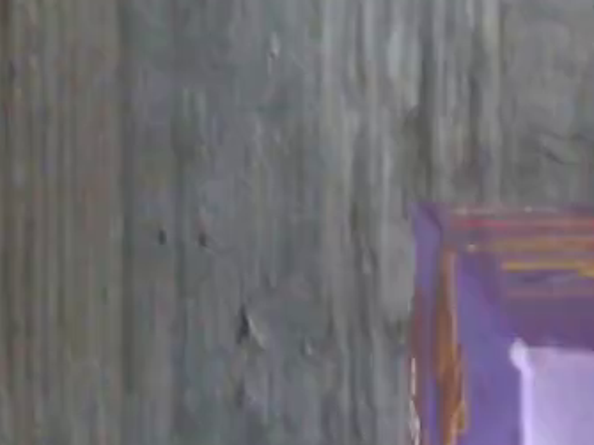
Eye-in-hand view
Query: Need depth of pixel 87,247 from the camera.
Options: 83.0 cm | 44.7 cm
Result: 44.7 cm
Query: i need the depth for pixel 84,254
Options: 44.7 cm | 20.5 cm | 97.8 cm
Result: 44.7 cm
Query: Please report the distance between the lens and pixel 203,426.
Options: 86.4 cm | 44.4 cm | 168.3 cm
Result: 44.4 cm
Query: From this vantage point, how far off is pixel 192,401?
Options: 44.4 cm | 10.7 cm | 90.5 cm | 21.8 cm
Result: 44.4 cm
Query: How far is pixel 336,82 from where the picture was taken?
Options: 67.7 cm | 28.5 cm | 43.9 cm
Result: 43.9 cm
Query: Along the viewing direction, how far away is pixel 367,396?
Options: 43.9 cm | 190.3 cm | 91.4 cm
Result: 43.9 cm
